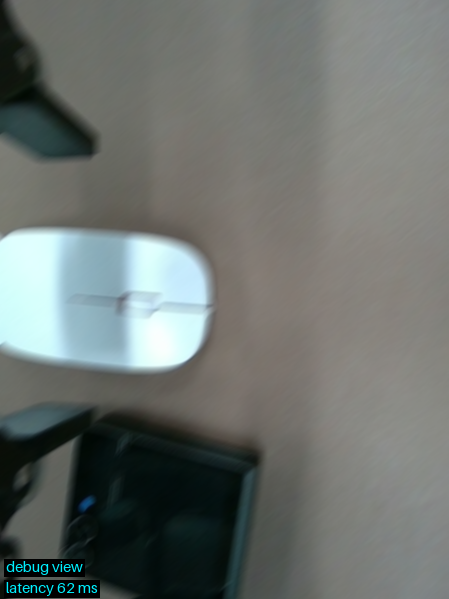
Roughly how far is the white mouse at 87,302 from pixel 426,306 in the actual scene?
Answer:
0.139 m
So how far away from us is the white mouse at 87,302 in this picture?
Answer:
0.180 m
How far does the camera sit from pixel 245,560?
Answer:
0.181 m
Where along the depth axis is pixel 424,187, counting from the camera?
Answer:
0.163 m
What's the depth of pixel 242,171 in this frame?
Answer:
0.181 m
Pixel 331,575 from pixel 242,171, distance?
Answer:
0.174 m
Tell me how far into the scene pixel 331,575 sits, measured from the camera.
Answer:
0.172 m
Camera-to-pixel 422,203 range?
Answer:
0.163 m
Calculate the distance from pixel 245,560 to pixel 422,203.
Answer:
0.168 m
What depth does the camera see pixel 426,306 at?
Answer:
0.163 m
